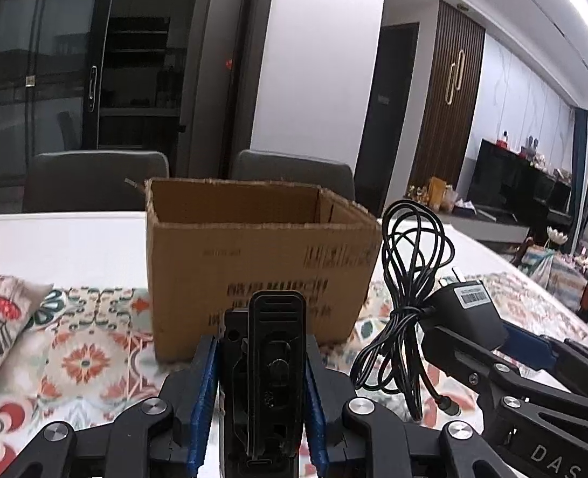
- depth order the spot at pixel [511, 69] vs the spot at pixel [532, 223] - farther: the spot at pixel [532, 223]
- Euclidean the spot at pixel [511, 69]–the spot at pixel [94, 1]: 3.84 meters
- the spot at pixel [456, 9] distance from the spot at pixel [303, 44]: 2.17 meters
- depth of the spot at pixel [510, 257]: 3.24 meters
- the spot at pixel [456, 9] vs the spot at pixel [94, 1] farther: the spot at pixel [456, 9]
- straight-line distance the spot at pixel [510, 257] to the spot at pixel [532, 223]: 0.76 meters
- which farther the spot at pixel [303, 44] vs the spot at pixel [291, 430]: the spot at pixel [303, 44]
